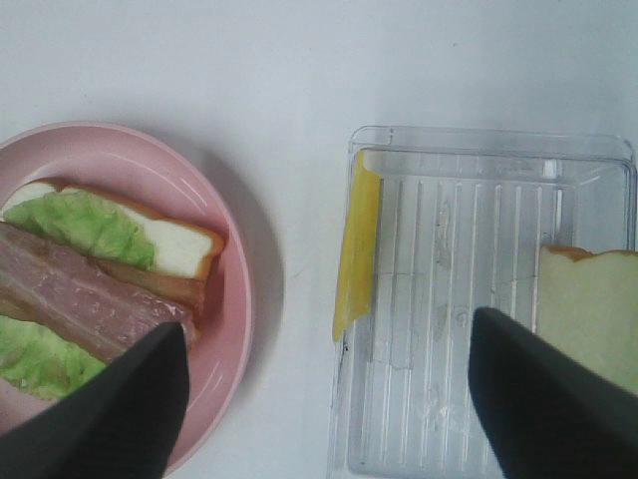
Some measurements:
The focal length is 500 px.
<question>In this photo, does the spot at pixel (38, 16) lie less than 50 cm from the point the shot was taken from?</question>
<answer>yes</answer>
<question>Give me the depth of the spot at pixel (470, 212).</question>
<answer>The spot at pixel (470, 212) appears at a camera distance of 28.7 cm.</answer>
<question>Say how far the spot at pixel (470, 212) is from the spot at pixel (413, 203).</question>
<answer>Taking depth into account, the spot at pixel (470, 212) and the spot at pixel (413, 203) are 3.2 cm apart.</answer>
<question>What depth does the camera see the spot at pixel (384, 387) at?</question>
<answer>The camera sees the spot at pixel (384, 387) at a depth of 28.7 cm.</answer>
